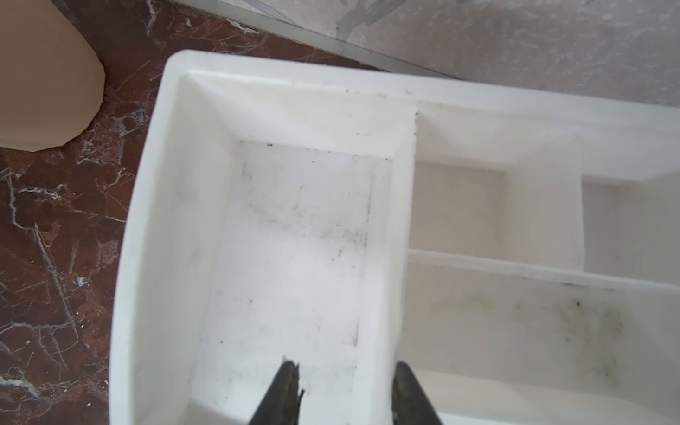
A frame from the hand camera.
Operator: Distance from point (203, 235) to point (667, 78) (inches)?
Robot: approx. 18.6 inches
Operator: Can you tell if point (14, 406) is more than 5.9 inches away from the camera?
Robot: yes
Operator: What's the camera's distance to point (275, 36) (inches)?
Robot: approx. 16.5 inches
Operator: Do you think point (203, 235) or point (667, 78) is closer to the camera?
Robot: point (203, 235)
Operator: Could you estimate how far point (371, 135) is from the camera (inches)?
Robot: approx. 5.8 inches
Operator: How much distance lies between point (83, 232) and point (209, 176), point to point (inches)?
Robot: approx. 13.3 inches
